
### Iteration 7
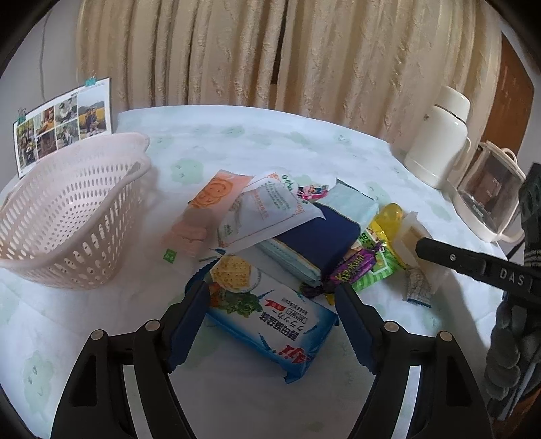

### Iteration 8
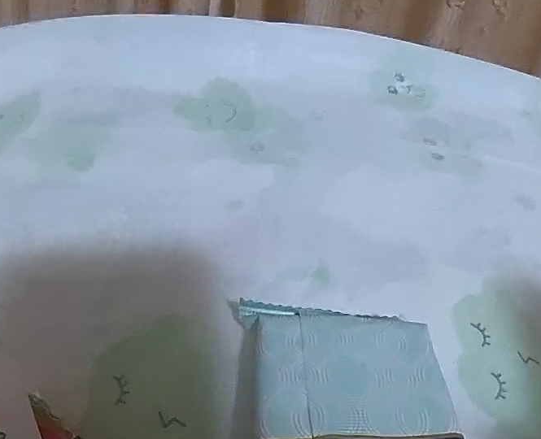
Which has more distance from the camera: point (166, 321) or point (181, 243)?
Of the two, point (181, 243) and point (166, 321), the farther is point (181, 243).
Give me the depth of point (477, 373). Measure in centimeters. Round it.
Point (477, 373) appears at a camera distance of 15 centimeters.

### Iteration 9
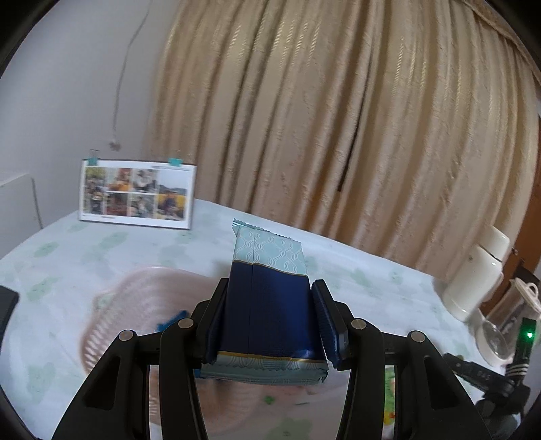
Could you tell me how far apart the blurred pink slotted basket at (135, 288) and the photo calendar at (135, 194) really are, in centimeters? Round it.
The vector from the blurred pink slotted basket at (135, 288) to the photo calendar at (135, 194) has a length of 27 centimeters.
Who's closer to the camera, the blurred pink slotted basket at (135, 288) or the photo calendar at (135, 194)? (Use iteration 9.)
When the blurred pink slotted basket at (135, 288) and the photo calendar at (135, 194) are compared by distance to the camera, the closer is the blurred pink slotted basket.
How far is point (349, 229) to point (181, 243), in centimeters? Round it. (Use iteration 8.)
A string stretched from point (349, 229) to point (181, 243) would measure 7 centimeters.

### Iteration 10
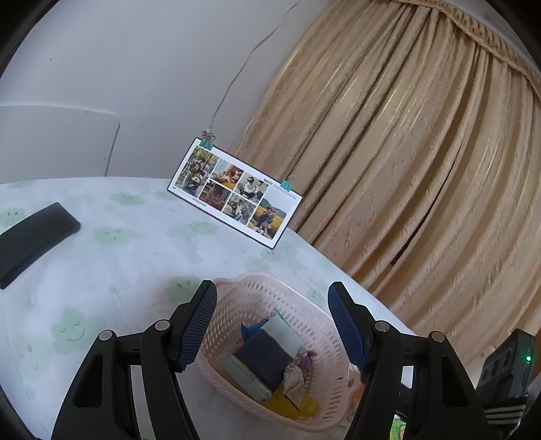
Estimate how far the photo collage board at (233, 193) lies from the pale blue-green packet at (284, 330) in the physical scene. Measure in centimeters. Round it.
In the real scene, the pale blue-green packet at (284, 330) and the photo collage board at (233, 193) are separated by 32 centimeters, point to point.
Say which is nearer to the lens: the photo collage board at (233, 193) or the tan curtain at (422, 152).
Comparing the photo collage board at (233, 193) with the tan curtain at (422, 152), the nearer to the camera is the photo collage board.

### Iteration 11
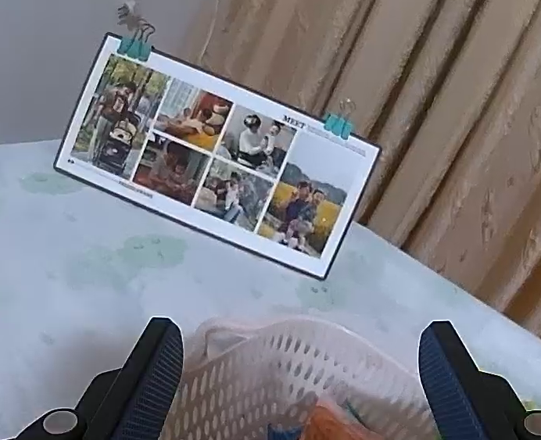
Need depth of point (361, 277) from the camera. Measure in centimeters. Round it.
Looking through the camera, point (361, 277) is about 50 centimeters away.
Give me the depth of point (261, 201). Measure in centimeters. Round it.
Relative to the camera, point (261, 201) sits at a depth of 46 centimeters.
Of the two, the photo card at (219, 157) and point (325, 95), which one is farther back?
Comparing point (325, 95) and the photo card at (219, 157), the more distant object is point (325, 95).
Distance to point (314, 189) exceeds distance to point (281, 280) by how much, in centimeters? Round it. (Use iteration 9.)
Measured from the camera, point (314, 189) sits behind point (281, 280) by 76 centimeters.
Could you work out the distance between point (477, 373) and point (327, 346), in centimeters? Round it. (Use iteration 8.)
Point (327, 346) lies at a distance from point (477, 373) of about 6 centimeters.
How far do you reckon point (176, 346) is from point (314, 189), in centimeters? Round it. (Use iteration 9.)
In the real scene, point (176, 346) and point (314, 189) are separated by 86 centimeters, point to point.
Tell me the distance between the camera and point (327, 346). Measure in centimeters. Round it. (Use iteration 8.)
The image puts point (327, 346) at a depth of 13 centimeters.
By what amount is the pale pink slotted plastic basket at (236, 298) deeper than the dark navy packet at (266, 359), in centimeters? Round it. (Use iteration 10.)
The pale pink slotted plastic basket at (236, 298) sits deeper in the scene than the dark navy packet at (266, 359), by 5 centimeters.
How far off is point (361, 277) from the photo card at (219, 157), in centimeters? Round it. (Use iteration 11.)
The vector from the photo card at (219, 157) to point (361, 277) has a length of 20 centimeters.
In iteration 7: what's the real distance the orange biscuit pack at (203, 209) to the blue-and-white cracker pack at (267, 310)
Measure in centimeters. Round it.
The distance of the orange biscuit pack at (203, 209) from the blue-and-white cracker pack at (267, 310) is about 10 centimeters.
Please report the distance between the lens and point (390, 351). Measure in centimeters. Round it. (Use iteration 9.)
Point (390, 351) is at a depth of 6 centimeters.
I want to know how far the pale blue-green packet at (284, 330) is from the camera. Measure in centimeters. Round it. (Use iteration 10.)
The scene depth at the pale blue-green packet at (284, 330) is 23 centimeters.
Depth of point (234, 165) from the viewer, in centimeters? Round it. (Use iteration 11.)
The estimated depth of point (234, 165) from the camera is 45 centimeters.
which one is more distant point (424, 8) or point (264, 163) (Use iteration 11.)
Depth comparison of point (424, 8) and point (264, 163): the farther is point (424, 8).
